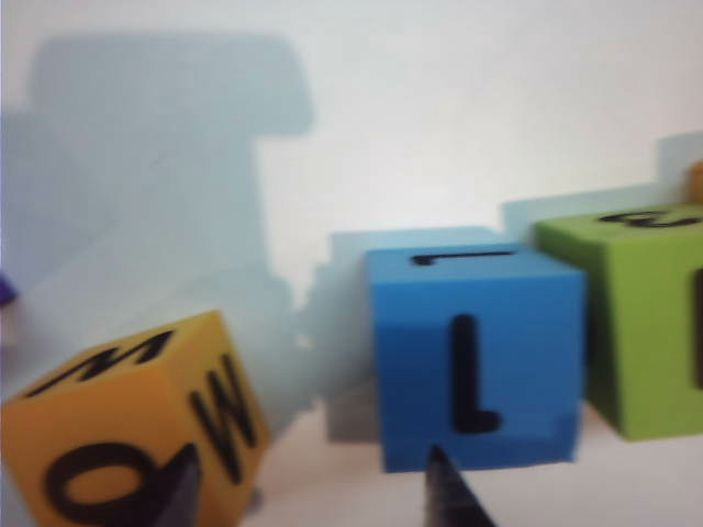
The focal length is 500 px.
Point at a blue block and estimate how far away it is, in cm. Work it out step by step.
Position in the image: (479, 323)
Edge pixels: (376, 362), (582, 351)
Size in the image = sqrt((582 - 376)^2 + (362 - 351)^2) = 206 px
True size: about 4.9 cm
Distance = focal length * true size / size in the image = 500 * 4.9 / 206 = 11.9 cm
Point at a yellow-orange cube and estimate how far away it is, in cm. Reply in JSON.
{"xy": [103, 419], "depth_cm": 12.5}
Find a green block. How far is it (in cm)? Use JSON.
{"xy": [640, 257], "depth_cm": 11.5}
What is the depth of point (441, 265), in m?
0.134
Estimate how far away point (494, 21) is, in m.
0.154
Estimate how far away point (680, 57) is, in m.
0.155
